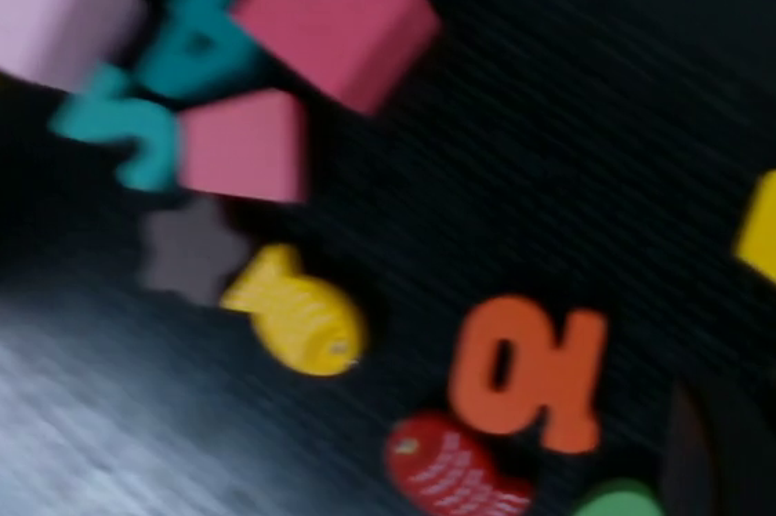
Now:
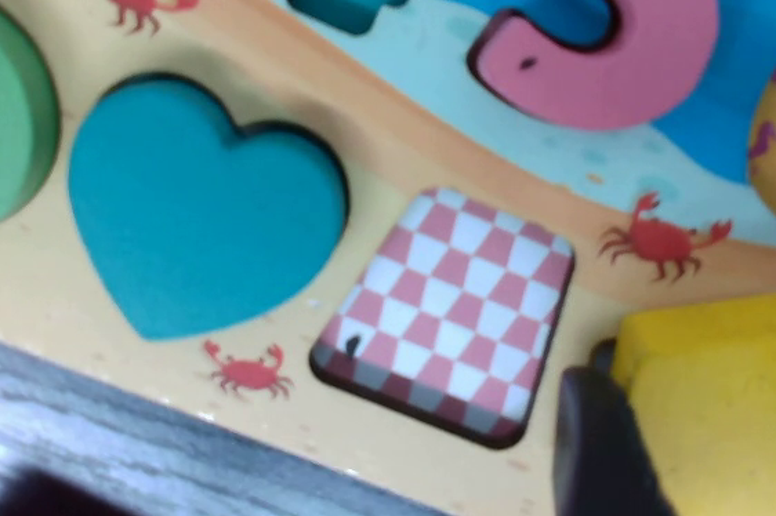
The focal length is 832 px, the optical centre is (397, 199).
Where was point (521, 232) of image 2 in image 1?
out of view
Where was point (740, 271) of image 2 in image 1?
out of view
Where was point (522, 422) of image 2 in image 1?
out of view
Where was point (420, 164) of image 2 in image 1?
out of view
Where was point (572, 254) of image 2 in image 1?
out of view
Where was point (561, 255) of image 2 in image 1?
out of view
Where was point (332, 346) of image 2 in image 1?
out of view
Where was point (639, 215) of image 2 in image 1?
out of view
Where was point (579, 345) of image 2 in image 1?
out of view
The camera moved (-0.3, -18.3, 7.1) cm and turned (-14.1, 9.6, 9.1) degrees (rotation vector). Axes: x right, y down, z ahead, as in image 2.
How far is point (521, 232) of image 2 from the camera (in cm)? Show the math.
In image 1: out of view, so can't triangulate
Depth ~ 10.7 cm
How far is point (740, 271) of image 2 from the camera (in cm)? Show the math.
In image 1: out of view, so can't triangulate
Depth ~ 10.8 cm
